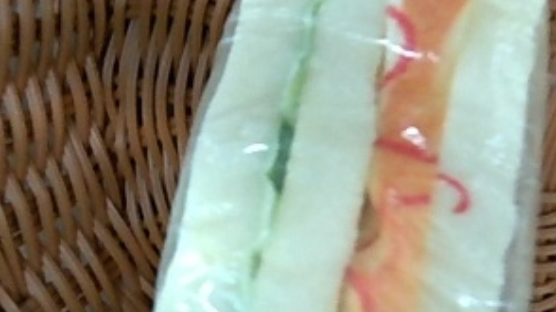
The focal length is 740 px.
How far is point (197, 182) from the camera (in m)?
0.118
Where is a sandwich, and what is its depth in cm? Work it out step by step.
Location: (352, 214)
Edge pixels: (186, 160), (530, 240)
Apparent size = sqrt((530 - 186)^2 + (240 - 160)^2) = 353 px
True size ≈ 5.7 cm
Depth = focal length * true size / apparent size = 740 * 5.7 / 353 = 11.9 cm
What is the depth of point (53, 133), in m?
0.180
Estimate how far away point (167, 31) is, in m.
0.181
